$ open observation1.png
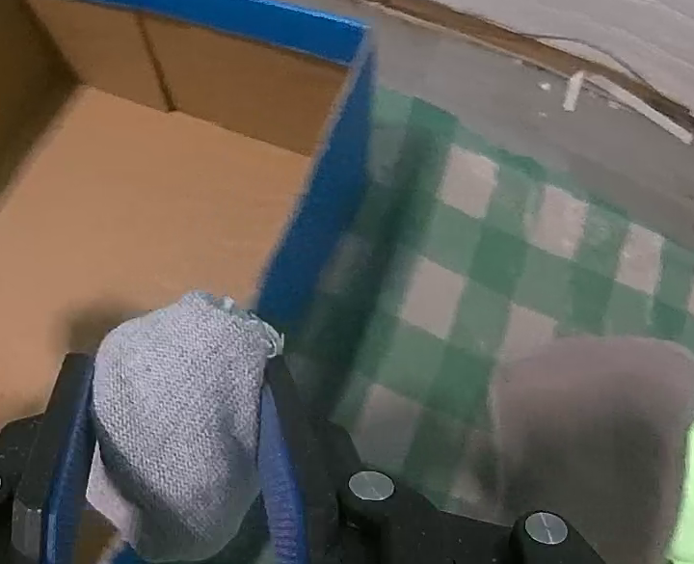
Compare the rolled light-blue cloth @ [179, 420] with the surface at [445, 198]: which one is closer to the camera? rolled light-blue cloth @ [179, 420]
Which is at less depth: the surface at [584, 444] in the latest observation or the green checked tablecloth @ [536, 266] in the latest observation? surface at [584, 444] in the latest observation
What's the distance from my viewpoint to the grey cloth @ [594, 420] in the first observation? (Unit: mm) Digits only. 254
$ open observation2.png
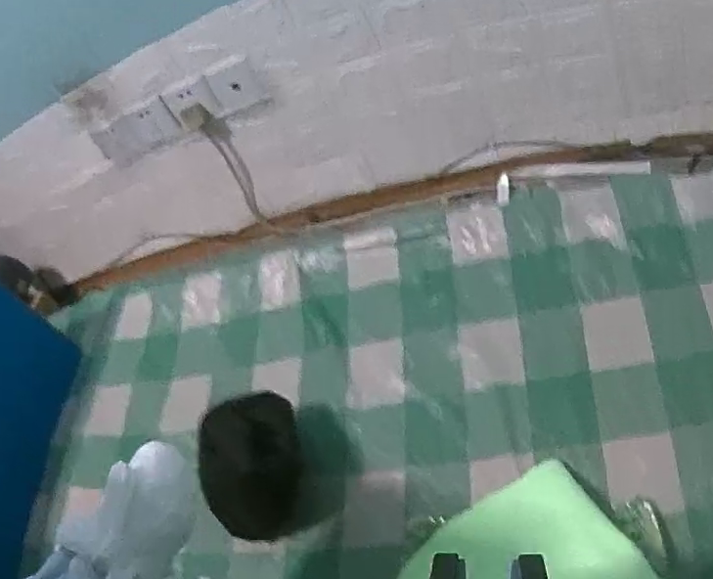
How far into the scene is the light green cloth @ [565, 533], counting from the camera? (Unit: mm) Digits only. 208
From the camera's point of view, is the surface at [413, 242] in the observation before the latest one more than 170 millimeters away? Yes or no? Yes.
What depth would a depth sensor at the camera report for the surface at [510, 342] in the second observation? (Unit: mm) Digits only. 280
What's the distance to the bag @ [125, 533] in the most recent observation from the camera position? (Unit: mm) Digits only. 177
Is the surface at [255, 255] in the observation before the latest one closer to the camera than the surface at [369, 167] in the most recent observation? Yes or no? Yes.
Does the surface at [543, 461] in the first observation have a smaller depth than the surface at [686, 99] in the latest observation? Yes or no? Yes.
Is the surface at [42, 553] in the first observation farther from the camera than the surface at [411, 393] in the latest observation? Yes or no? No.
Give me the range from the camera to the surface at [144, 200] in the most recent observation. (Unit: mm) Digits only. 1084
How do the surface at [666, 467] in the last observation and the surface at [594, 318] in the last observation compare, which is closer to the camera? surface at [666, 467] in the last observation
